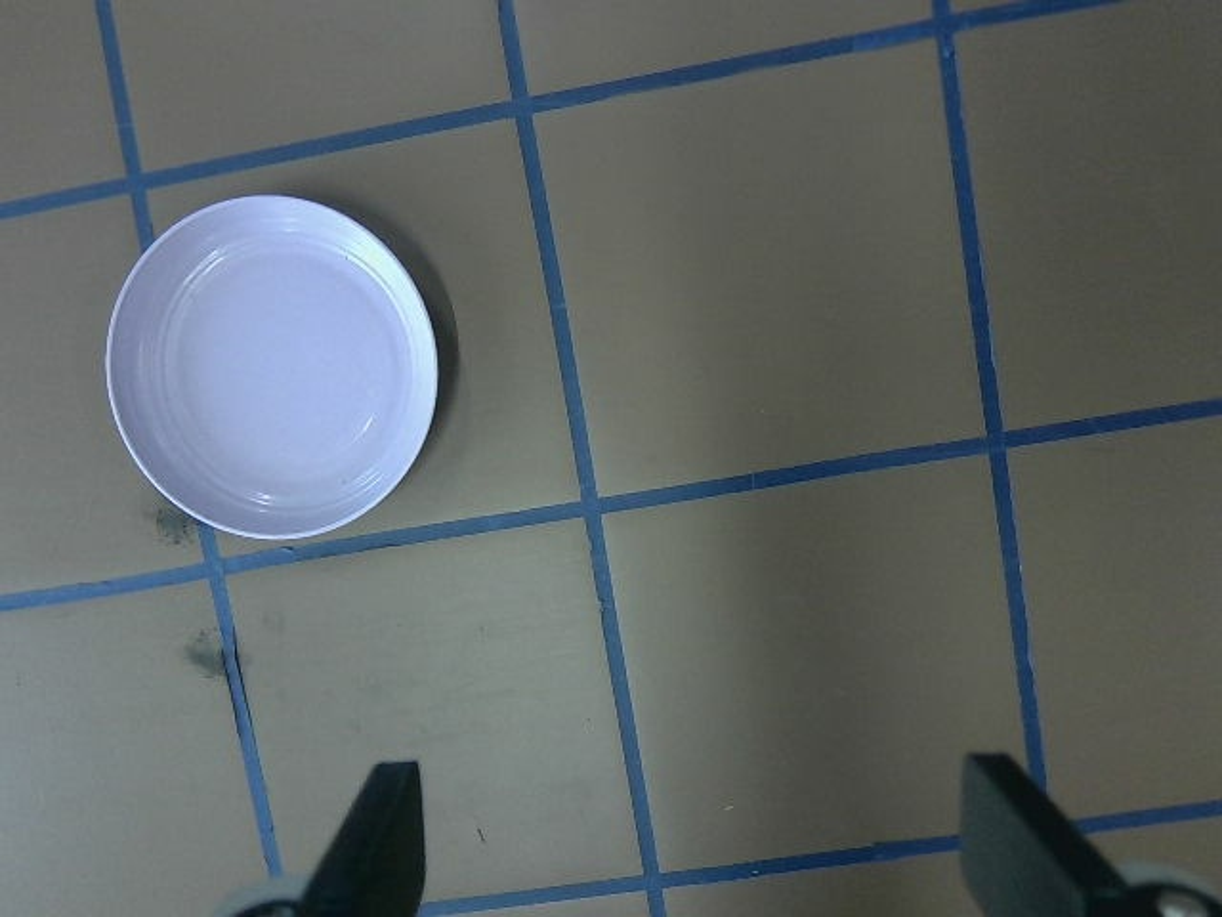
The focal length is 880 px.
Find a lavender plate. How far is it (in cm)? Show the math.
Location: (272, 367)
Edge pixels: (271, 195), (271, 539)
Apparent span = 539 - 195 = 344 px
True span ~ 20.0 cm
Depth = focal length * true span / apparent span = 880 * 20.0 / 344 = 51.2 cm
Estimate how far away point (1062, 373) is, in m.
0.508
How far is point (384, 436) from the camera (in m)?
0.529
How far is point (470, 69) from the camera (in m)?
0.515
